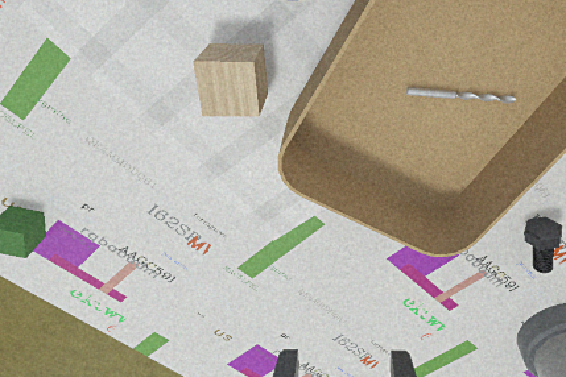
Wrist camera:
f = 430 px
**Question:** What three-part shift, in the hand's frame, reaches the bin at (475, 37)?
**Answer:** Right: 8.2 cm, up: 1.6 cm and forward: 21.0 cm

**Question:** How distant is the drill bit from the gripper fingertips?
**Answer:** Approx. 21.9 cm

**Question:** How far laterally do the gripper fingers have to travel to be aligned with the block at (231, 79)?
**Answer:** Left: 6.5 cm

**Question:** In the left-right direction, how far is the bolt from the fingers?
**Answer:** Right: 15.1 cm

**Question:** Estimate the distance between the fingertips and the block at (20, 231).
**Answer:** Approx. 33.8 cm

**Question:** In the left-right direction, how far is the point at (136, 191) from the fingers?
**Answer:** Left: 16.1 cm

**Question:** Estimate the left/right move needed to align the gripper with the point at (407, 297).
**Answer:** Right: 5.9 cm

